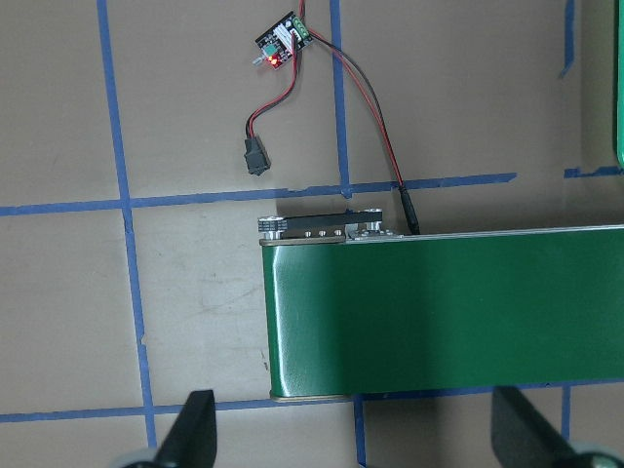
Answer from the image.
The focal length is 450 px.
Could you tell me the side and height adjustment to line the gripper up with the circuit board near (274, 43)?
Answer:
Translate 2.2 inches to the left and 8.7 inches up.
